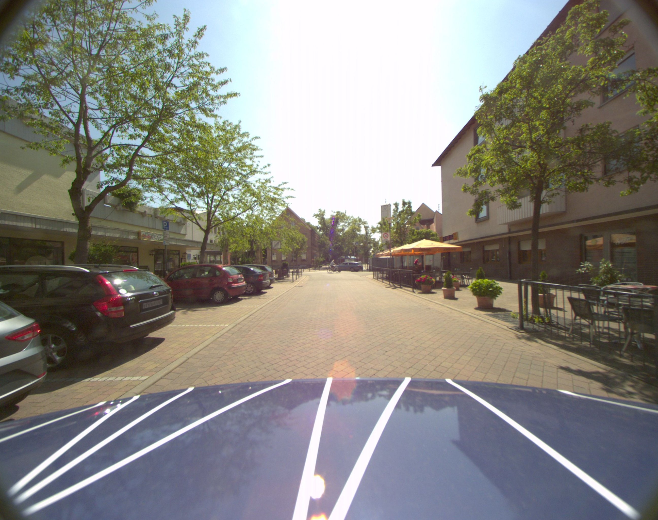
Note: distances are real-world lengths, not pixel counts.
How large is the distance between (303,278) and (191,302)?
549 inches

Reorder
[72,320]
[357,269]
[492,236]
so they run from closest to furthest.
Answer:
[72,320], [492,236], [357,269]

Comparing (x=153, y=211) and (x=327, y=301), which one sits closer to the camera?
(x=327, y=301)

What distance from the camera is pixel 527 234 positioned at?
13.0 m

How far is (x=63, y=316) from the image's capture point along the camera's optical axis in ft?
10.7

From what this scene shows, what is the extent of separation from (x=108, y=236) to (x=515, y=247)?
22.2 m

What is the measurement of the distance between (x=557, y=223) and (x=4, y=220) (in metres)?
22.1

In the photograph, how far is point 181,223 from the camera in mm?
19406

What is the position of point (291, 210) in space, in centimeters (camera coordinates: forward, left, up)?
(5783, 965, 1296)

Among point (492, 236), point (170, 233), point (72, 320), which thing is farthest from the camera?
point (170, 233)

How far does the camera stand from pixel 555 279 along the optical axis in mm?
11291

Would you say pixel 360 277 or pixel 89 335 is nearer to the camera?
pixel 89 335

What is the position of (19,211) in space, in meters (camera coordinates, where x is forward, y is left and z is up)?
(9.60, 12.90, 2.14)

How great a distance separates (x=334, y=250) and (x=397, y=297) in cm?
4264

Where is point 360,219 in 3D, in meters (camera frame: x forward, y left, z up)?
(60.25, -7.83, 11.30)

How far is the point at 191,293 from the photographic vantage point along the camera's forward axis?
8541 millimetres

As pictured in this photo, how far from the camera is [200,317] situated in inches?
279

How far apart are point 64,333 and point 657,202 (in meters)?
15.2

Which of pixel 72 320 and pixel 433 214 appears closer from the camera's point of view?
pixel 72 320

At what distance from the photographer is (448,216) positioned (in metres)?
23.7

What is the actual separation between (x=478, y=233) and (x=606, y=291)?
12455mm

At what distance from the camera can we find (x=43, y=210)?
34.1ft

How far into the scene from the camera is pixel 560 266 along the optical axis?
1098 centimetres
